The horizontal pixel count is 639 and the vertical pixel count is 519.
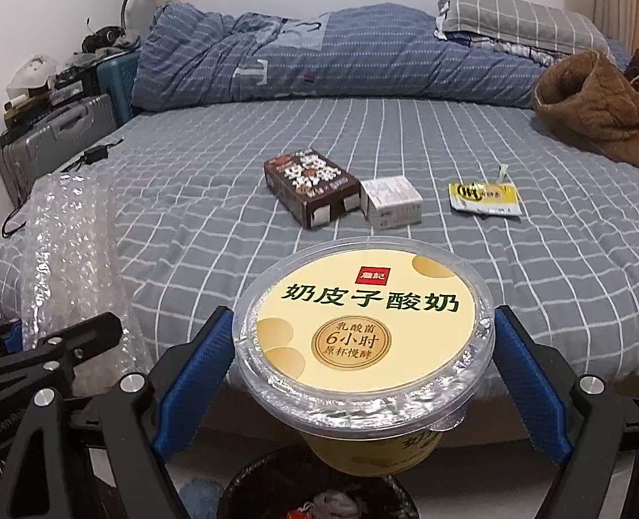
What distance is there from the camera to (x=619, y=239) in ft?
1.192

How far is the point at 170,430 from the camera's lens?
2.78 inches

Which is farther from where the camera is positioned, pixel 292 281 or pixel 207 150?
pixel 207 150

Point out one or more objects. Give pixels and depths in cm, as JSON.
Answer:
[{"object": "yellow yogurt cup", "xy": [367, 333], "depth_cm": 10.5}]

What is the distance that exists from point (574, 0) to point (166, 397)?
171.0 centimetres

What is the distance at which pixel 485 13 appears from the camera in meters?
0.830

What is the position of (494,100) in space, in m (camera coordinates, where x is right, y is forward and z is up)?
(0.535, 0.907, 0.489)

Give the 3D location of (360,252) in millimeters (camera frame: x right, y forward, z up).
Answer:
(16, 136, 3)

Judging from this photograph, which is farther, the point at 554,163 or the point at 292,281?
the point at 554,163

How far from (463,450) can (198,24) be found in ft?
4.884

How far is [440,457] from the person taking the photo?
2.141 ft

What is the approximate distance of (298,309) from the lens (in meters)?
0.117

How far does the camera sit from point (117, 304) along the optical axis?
7.09 inches

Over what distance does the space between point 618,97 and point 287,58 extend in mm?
949

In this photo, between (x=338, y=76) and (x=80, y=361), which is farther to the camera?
(x=338, y=76)

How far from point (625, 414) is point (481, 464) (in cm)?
75.8

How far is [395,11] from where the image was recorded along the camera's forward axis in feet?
3.083

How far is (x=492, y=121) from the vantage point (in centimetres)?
80.3
